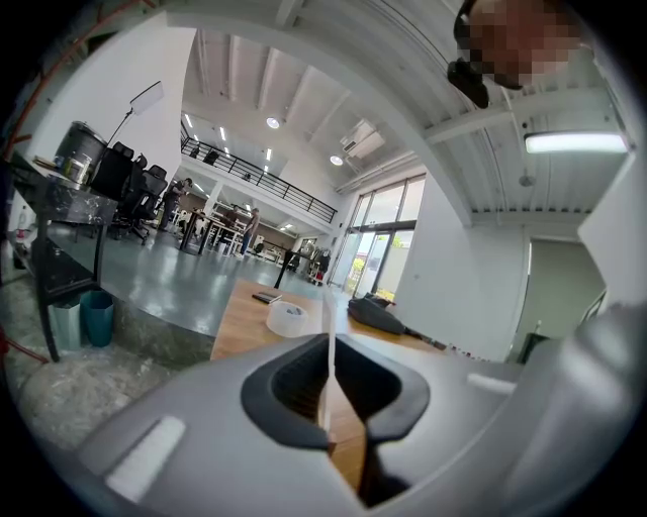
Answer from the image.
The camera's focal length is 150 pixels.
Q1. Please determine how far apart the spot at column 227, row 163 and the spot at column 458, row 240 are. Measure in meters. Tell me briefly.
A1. 7.11 m or so.

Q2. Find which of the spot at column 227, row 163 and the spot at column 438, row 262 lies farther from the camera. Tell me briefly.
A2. The spot at column 227, row 163 is the farther one.

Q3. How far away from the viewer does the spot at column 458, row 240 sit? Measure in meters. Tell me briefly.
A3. It's about 2.46 m away.

